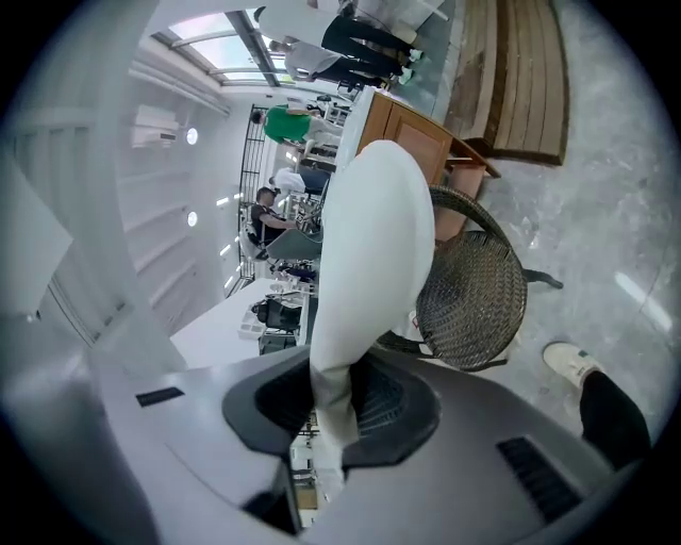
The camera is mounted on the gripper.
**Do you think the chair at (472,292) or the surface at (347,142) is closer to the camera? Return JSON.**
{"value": "chair at (472,292)"}

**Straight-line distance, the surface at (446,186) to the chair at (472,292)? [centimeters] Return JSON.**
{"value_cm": 29.0}

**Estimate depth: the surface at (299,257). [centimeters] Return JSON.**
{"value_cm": 132.9}

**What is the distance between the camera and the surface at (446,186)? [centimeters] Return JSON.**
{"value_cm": 31.9}

